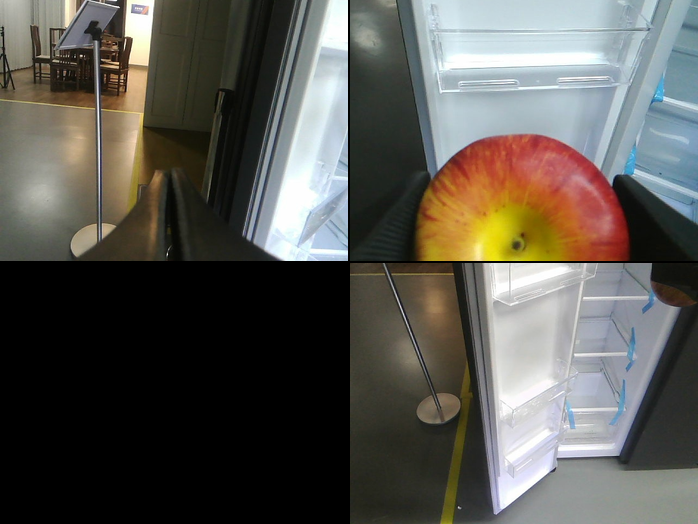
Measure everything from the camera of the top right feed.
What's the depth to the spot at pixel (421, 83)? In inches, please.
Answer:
17.7 inches.
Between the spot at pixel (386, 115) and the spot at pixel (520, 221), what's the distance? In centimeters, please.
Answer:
179.2 centimeters.
